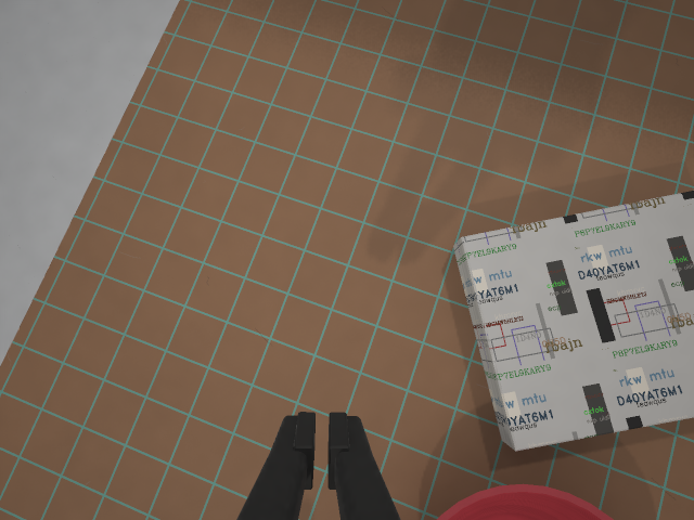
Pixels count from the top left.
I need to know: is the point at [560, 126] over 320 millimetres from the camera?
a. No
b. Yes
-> a
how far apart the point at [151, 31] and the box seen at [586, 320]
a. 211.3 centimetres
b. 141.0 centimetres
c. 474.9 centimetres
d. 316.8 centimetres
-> b
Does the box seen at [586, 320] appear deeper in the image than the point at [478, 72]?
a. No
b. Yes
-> a
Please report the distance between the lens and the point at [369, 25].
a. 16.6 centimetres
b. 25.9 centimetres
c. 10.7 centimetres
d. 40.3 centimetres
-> b
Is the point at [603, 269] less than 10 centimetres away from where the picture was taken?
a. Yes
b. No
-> b
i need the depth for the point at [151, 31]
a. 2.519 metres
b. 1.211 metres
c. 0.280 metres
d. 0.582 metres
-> b
